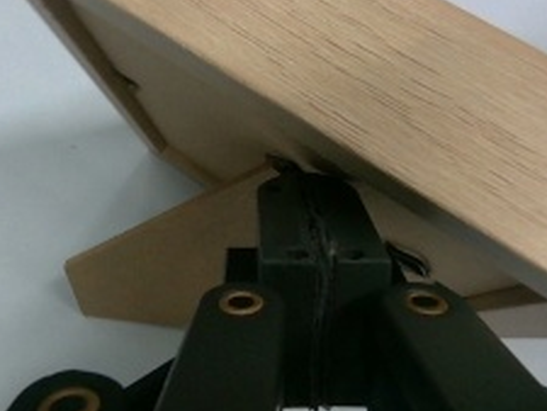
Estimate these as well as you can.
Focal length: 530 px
Prompt: I wonder if the spot at pixel (x=181, y=266) is further away from the camera than the spot at pixel (x=30, y=20). (Y/N)
Response: N

Prompt: Which of the spot at pixel (x=433, y=59) or the spot at pixel (x=190, y=188) is the shorter distance from the camera?
Response: spot at pixel (x=433, y=59)

Prompt: Estimate the distance between the camera and the spot at pixel (x=154, y=200). Answer in centimeters. Leave out the unit.
Response: 18.9

